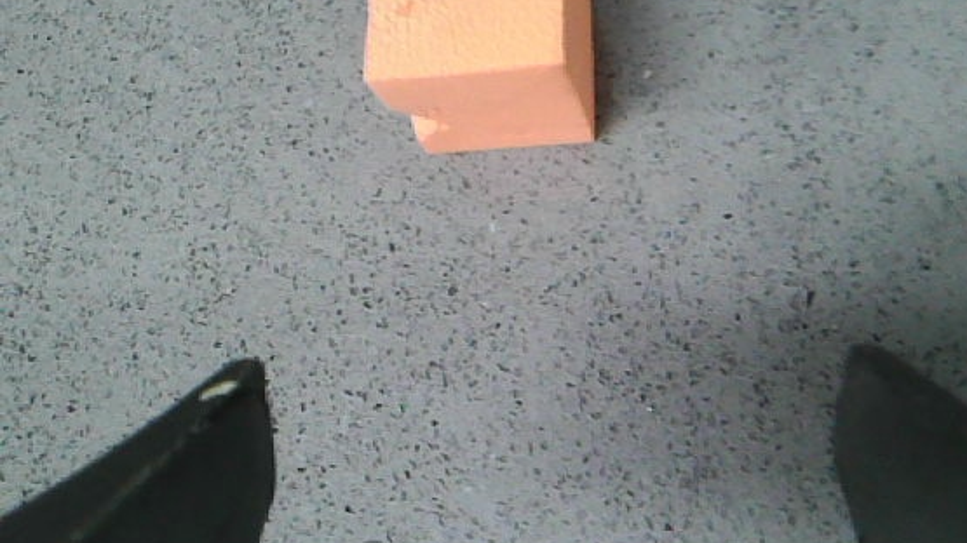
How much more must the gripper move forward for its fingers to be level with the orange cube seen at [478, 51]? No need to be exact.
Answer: 14 cm.
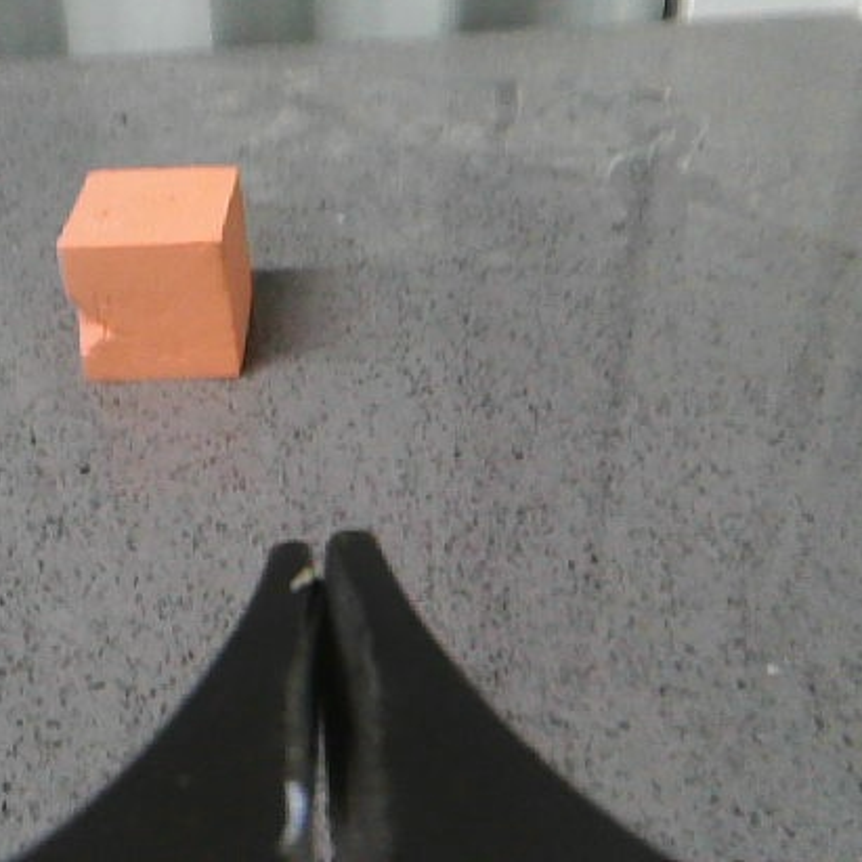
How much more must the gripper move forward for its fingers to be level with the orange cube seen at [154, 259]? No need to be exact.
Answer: 25 cm.
